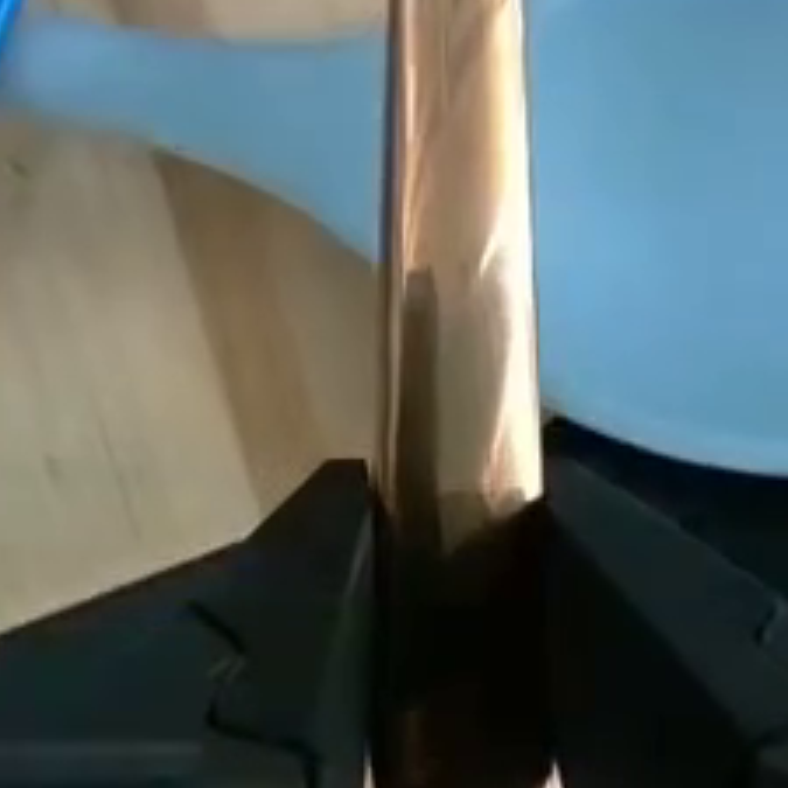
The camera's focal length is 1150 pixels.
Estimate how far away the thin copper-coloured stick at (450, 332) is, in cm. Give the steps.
Real span ≈ 1.2 cm
Endpoints: (383, 332), (534, 332)
Span in the image = 534 − 383 = 151 px
Distance = focal length × real span / span in the image = 1150 × 1.2 / 151 = 9.1 cm
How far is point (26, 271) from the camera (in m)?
0.14
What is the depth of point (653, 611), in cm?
7.4
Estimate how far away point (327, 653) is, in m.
0.07
